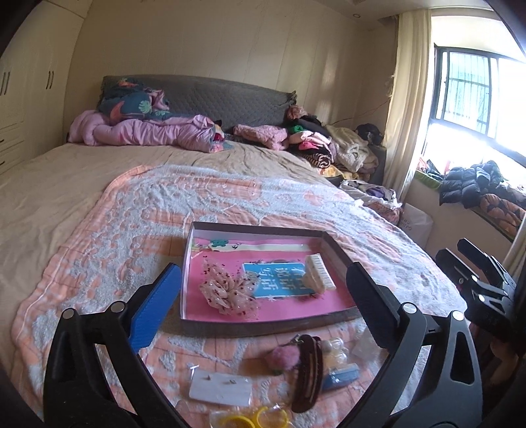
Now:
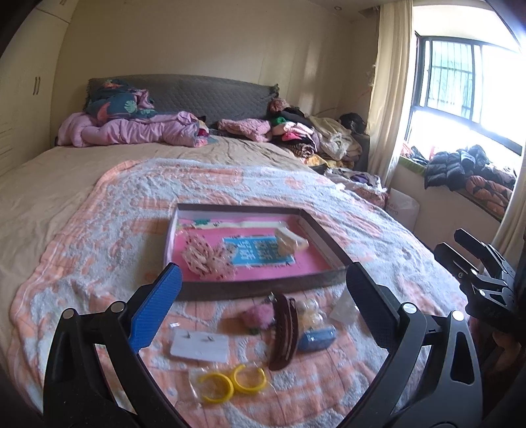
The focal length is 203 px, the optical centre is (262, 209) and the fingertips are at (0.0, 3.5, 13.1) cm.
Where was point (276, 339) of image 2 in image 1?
[299, 379]
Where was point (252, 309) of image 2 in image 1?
[278, 352]
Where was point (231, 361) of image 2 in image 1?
[253, 402]
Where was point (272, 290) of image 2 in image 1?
[297, 328]
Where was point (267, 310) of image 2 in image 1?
[293, 353]
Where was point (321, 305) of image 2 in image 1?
[344, 341]
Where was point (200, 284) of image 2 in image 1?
[221, 323]
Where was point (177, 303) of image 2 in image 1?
[194, 340]
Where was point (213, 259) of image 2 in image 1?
[235, 294]
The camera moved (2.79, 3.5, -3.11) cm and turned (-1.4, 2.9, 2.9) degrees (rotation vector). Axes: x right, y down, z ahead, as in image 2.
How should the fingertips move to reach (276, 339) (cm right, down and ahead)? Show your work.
Same point in image 1: (299, 379)
Lens distortion: too large to triangulate
Estimated depth ≈ 21.1 cm
Right of the camera ≈ 1.7 cm
Down from the camera ≈ 15.9 cm
From the fingertips = (right, down, depth) - fingertips = (1.7, 15.9, 21.1) - (0.0, 3.5, 13.1) = (1.7, 12.4, 8.0) cm
Between the fingers? no
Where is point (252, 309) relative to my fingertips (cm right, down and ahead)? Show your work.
Same point in image 1: (278, 352)
Lens distortion: too large to triangulate
Estimated depth ≈ 22.0 cm
Right of the camera ≈ -1.1 cm
Down from the camera ≈ 11.9 cm
From the fingertips = (right, down, depth) - fingertips = (-1.1, 11.9, 22.0) - (0.0, 3.5, 13.1) = (-1.1, 8.4, 8.9) cm
Between the fingers? no
